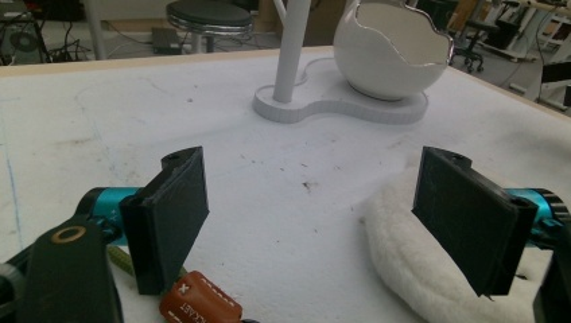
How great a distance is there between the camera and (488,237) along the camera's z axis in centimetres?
7.3

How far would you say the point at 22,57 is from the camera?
1238mm

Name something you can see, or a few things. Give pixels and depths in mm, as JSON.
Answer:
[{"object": "orange tag", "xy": [198, 300], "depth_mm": 132}, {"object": "stand", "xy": [290, 54], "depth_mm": 278}]

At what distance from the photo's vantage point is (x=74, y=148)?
0.707 feet

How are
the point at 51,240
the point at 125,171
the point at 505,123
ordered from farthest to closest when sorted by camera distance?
the point at 505,123, the point at 125,171, the point at 51,240

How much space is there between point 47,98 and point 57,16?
2.558 m

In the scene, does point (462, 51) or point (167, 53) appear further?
point (462, 51)

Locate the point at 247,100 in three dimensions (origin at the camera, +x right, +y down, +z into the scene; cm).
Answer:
(-4.3, -6.8, 32.3)

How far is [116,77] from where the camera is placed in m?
0.312

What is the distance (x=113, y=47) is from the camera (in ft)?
6.301

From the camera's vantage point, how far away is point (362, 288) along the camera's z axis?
6.64 inches

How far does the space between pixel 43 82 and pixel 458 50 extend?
12.353 ft

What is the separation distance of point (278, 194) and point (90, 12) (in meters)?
1.734

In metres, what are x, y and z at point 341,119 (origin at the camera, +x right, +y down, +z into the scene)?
(0.062, -0.048, 0.328)

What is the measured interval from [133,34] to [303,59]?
2.232 metres

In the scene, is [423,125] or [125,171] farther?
[423,125]

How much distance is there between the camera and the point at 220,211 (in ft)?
0.635

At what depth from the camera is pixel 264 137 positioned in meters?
0.272
